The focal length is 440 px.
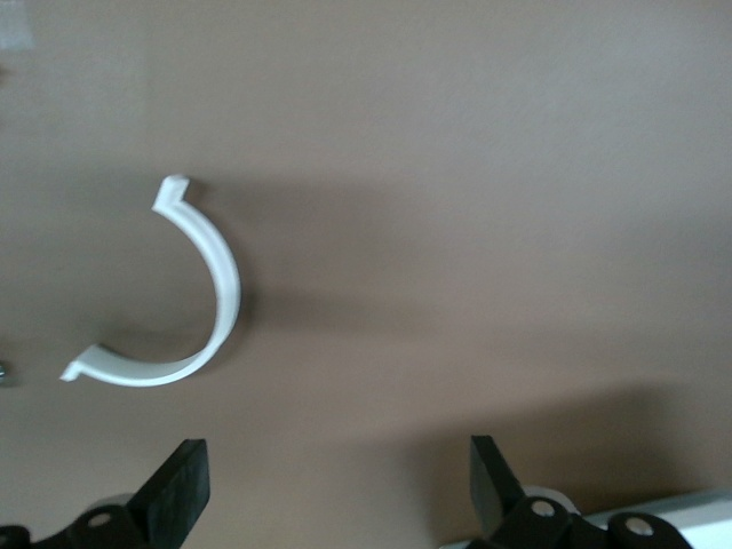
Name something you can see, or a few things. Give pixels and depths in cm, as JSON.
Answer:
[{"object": "white curved clip", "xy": [227, 293], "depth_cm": 34.0}]

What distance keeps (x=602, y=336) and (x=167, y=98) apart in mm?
382

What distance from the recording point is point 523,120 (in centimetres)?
31.5

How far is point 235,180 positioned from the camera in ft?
1.09

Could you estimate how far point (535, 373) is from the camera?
0.37 m

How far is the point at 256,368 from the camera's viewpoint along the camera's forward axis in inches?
14.86

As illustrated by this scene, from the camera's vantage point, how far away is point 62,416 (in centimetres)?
39.6

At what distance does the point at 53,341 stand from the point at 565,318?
0.43 metres

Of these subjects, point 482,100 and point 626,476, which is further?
point 626,476

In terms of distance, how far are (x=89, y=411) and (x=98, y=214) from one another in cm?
18.1

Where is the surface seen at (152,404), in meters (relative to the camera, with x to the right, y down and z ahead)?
(-0.192, 0.111, 0.390)

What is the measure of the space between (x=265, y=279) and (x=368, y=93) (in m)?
0.16

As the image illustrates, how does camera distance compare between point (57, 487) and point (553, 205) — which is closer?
point (553, 205)

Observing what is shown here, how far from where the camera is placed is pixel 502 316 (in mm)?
358

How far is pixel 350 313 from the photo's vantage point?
1.183 ft

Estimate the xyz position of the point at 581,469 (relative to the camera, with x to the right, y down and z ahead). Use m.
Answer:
(0.193, 0.173, 0.399)

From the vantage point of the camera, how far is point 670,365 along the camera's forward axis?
1.203ft

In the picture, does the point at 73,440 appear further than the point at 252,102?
Yes
